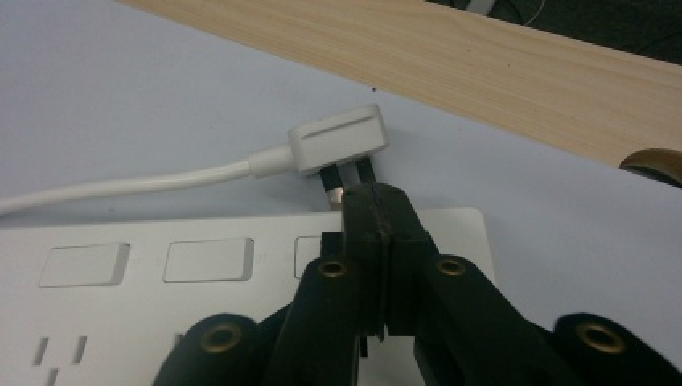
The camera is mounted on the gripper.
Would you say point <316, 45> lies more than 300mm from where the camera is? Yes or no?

no

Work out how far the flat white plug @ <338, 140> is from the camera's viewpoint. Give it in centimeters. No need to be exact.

The depth is 12cm.

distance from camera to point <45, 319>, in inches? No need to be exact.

Somewhere near 4in.

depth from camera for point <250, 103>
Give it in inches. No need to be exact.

Its depth is about 7in.

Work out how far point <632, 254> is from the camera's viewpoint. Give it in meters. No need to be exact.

Estimated at 0.13m.

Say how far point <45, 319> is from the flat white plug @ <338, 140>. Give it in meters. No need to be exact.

About 0.11m, straight-line.

